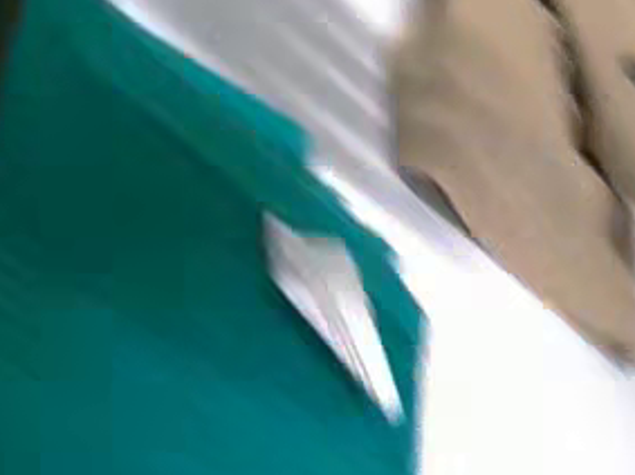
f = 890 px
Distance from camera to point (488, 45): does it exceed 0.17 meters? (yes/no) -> Yes.
